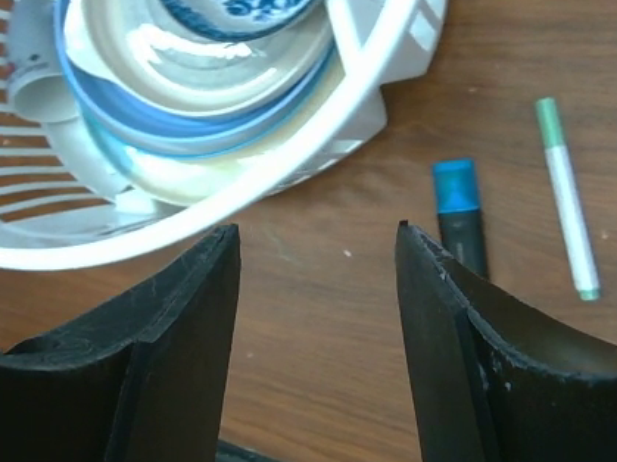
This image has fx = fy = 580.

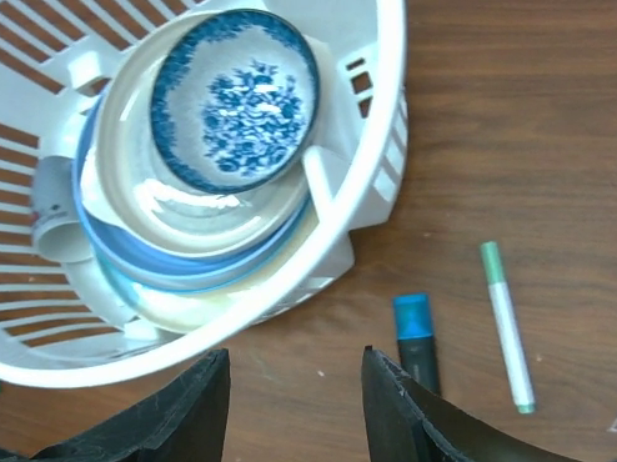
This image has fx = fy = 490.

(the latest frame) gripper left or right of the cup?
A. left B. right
B.
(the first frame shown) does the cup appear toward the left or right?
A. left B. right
A.
